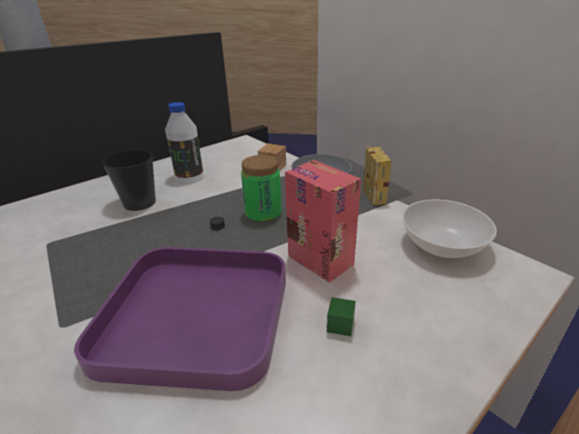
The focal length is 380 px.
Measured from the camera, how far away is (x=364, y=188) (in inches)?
31.58

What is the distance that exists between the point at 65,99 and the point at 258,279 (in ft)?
2.104

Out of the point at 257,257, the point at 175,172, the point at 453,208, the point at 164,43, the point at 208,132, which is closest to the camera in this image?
the point at 257,257

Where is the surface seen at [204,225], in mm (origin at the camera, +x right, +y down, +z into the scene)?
(-154, 15, 710)

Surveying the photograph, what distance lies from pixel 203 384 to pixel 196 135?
543 mm

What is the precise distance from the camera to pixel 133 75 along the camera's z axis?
3.092 feet

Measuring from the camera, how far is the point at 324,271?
22.22 inches

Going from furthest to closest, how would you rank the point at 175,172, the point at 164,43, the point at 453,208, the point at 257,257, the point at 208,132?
1. the point at 208,132
2. the point at 164,43
3. the point at 175,172
4. the point at 453,208
5. the point at 257,257

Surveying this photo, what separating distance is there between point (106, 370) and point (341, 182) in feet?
1.154

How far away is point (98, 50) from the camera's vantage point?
87.7 cm

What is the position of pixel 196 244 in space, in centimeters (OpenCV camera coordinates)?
(-15.6, 4.6, 66.1)

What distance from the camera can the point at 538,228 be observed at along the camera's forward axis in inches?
33.69

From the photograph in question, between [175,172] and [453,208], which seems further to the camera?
[175,172]

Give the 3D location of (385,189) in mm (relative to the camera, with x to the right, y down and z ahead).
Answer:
(189, -55, 737)

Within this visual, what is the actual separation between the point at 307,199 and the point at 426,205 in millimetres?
265

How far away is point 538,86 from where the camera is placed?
0.755m

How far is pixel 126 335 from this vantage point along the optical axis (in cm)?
49.4

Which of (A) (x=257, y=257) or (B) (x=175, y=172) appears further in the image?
(B) (x=175, y=172)

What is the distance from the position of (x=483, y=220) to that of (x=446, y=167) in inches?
15.47

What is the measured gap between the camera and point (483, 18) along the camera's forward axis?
0.788 meters

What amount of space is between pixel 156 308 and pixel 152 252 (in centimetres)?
10.2

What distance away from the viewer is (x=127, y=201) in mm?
747
